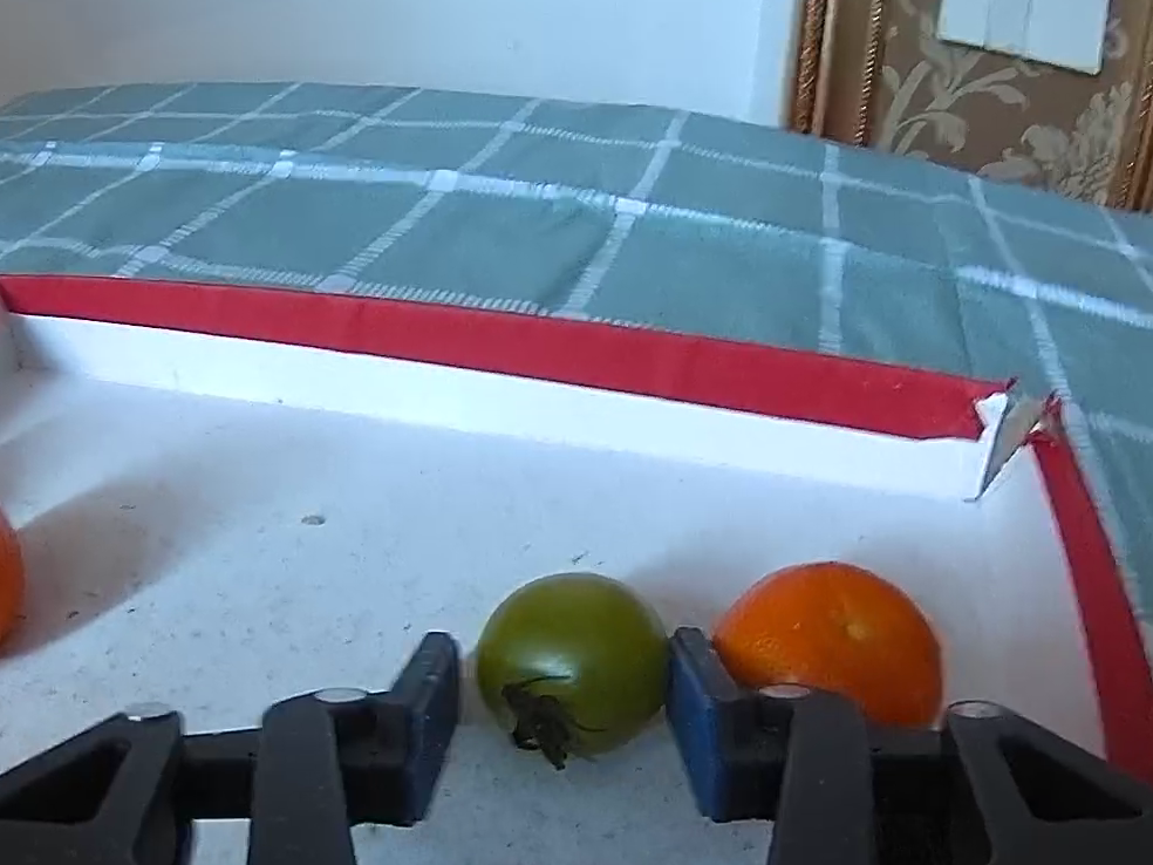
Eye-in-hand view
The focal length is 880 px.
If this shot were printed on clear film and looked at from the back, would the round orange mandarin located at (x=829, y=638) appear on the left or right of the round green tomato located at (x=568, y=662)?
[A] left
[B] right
A
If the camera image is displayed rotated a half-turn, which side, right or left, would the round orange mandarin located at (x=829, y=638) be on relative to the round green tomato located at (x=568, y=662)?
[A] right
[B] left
B
